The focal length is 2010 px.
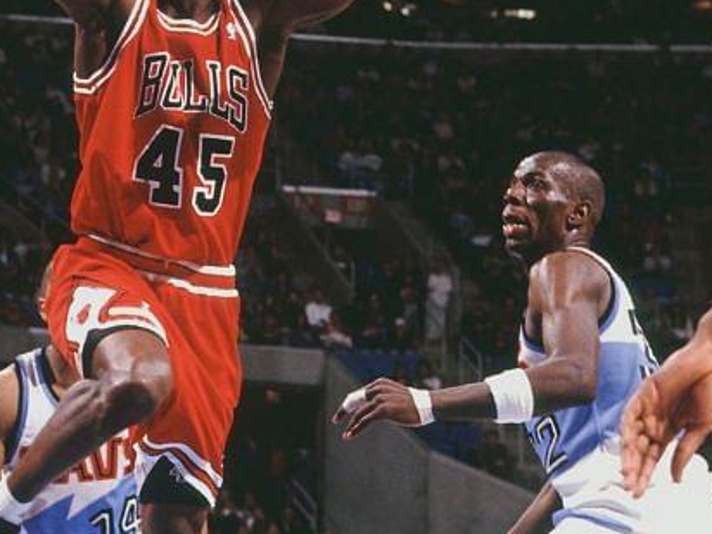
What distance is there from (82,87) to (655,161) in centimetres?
2781

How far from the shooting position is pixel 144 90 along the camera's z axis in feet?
21.3

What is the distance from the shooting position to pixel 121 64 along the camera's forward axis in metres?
6.53

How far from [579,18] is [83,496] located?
1205 inches

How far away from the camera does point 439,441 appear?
28.4 metres

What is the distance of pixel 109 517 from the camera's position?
773 cm

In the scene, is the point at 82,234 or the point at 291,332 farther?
the point at 291,332

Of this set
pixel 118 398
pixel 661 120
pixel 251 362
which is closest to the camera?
pixel 118 398

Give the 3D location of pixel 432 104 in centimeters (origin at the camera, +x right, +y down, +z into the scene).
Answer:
(130, -278, 3453)

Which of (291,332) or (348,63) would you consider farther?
(348,63)

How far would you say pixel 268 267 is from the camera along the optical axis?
98.0 feet

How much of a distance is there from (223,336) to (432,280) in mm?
23798

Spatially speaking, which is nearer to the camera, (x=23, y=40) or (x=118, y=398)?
(x=118, y=398)

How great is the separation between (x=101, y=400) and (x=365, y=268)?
24.1 metres

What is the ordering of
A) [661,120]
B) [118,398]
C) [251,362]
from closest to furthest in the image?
[118,398], [251,362], [661,120]

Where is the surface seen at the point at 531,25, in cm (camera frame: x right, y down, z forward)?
(313, -436, 3651)

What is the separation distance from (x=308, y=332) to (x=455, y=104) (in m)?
7.45

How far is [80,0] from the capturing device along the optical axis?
6.46m

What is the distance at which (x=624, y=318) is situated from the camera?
692 cm

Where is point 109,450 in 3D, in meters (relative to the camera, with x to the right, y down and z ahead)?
(-0.96, 0.72, 7.82)

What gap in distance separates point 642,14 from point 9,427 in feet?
103

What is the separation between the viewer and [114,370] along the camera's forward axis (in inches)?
240

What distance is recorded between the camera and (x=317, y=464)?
29.0 m
